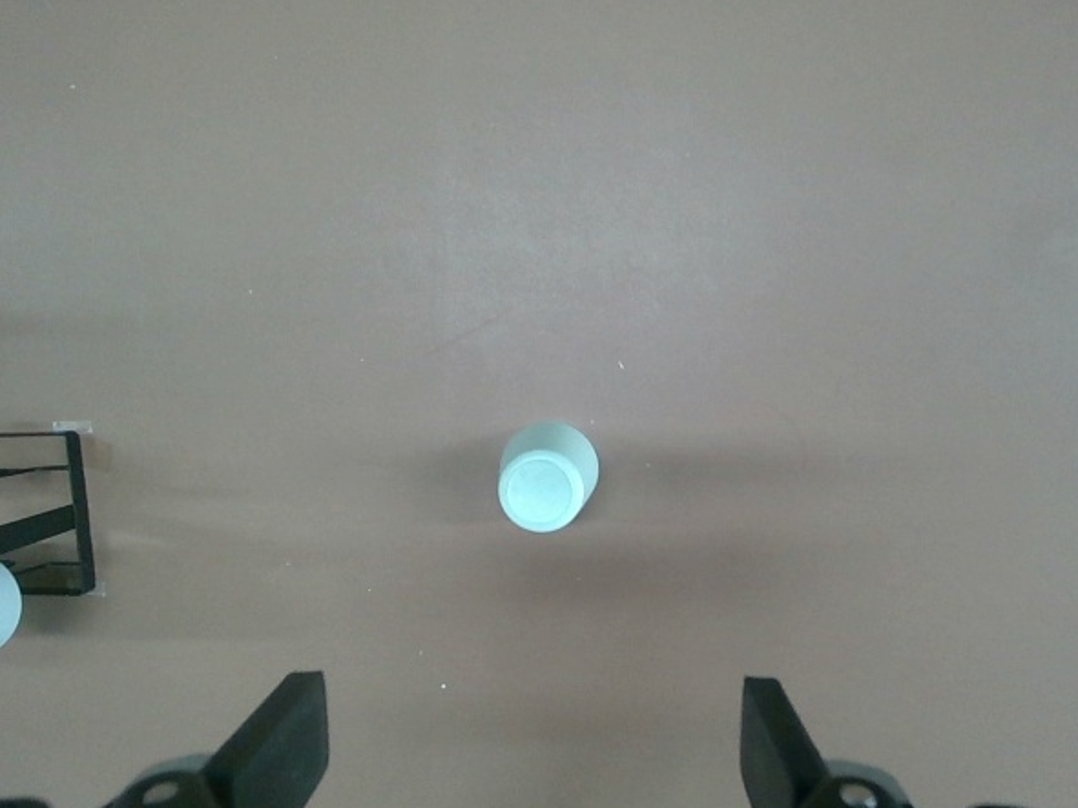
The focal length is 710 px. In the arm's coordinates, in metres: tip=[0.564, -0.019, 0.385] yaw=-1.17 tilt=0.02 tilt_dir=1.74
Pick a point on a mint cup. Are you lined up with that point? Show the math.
Mint cup: pixel (544, 476)
Where the gripper would land: (577, 476)
Gap right in the picture ~ -0.022 m
Gap up in the picture ~ 0.000 m
Picture right, in the arm's axes = (cos(yaw), sin(yaw)) = (cos(-1.17), sin(-1.17)) = (0.390, -0.921)
Picture up, in the arm's axes = (-sin(yaw), cos(yaw)) = (0.921, 0.390)
Move = gap right * picture right + gap up * picture up = -0.022 * (0.390, -0.921) + 0.000 * (0.921, 0.390) = (-0.009, 0.020) m
New position = tip + move = (0.564, -0.019) + (-0.009, 0.020) = (0.555, 0.001) m
Length of the move = sqrt((-0.009)**2 + 0.020**2) = 0.022 m
Lined up (within 0.02 m)? 0.022 >= 0.02, so no
